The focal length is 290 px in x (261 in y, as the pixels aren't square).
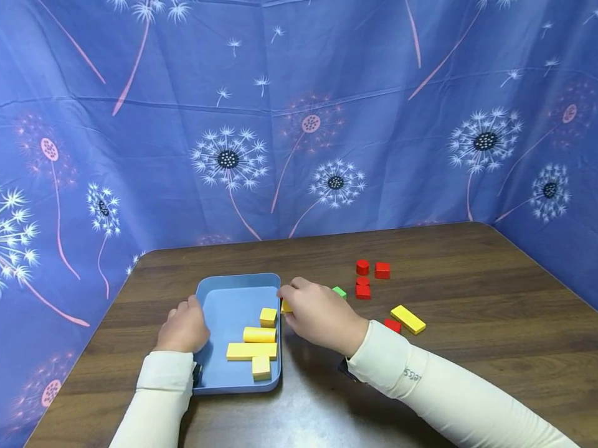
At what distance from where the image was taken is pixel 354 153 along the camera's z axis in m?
0.71

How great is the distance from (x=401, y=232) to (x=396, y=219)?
44mm

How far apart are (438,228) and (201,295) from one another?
697 millimetres

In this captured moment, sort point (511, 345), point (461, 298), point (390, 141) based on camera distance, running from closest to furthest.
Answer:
point (511, 345), point (461, 298), point (390, 141)

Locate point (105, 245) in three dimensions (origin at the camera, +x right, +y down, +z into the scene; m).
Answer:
(-0.441, 0.054, 0.636)

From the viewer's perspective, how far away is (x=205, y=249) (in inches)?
33.15

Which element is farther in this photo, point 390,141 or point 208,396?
point 390,141

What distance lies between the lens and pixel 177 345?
0.44m

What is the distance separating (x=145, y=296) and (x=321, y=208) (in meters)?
0.51

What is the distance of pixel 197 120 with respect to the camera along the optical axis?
60.7 centimetres

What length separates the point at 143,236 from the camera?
0.80m

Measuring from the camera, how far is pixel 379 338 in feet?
1.24

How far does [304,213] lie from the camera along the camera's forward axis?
0.81m

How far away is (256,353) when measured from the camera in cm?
50.1

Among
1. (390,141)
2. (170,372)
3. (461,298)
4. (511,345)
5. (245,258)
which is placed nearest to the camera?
(170,372)

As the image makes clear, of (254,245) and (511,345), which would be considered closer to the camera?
(511,345)

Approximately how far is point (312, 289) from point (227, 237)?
1.540ft

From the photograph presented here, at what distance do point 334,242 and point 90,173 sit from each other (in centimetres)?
63.0

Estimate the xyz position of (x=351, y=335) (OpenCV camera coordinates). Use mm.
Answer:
(68, 160, 378)

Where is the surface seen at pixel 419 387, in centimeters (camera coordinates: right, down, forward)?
(14.2, 21.4, 35.1)

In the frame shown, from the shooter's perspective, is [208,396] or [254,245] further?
[254,245]

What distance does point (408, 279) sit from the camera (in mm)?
683

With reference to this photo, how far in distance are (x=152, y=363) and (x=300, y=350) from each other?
253 mm
